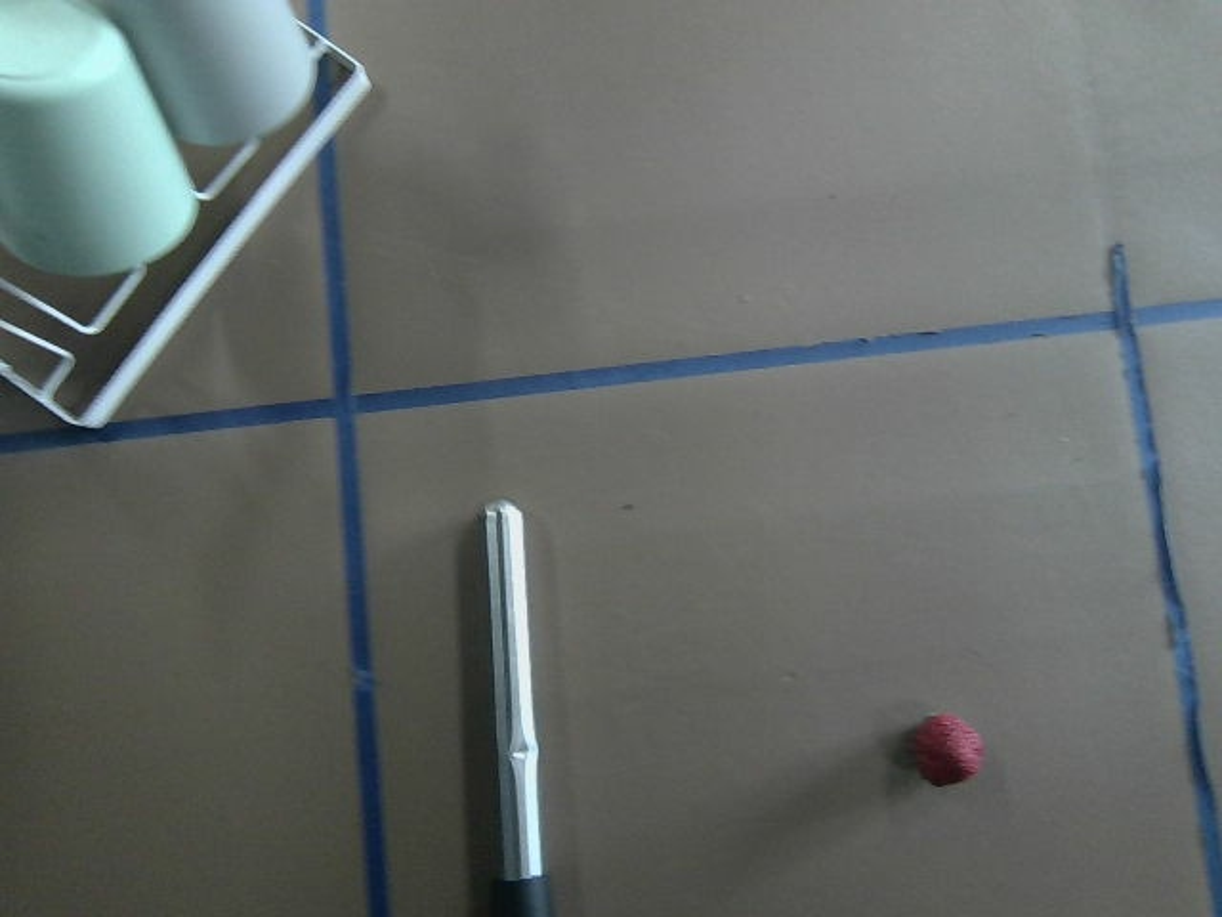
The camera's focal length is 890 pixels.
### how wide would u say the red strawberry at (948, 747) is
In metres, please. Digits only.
0.031

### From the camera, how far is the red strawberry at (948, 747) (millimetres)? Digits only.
402

